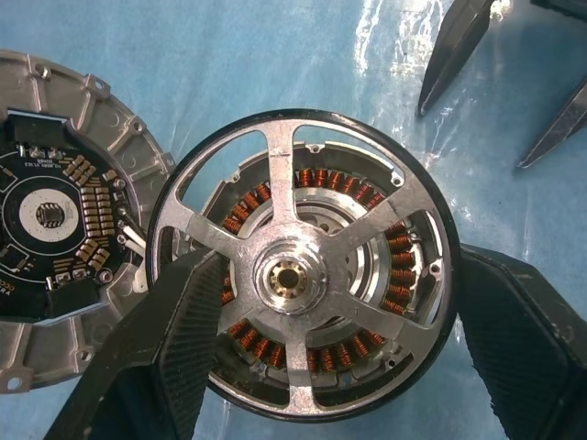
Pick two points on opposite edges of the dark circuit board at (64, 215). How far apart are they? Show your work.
Actual span ≈ 5.6 cm
Opposite edges: (64, 127), (64, 311)
Span in pixels = 311 - 127 = 184 px
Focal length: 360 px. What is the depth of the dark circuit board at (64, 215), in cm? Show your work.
Distance = focal length × actual span / span in pixels = 360 × 5.6 / 184 = 11.0 cm
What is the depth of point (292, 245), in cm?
8.9
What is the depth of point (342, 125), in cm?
8.8
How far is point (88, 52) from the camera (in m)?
0.226
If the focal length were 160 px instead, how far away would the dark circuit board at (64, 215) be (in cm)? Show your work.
Distance = focal length × actual span / span in pixels = 160 × 5.6 / 184 = 4.9 cm
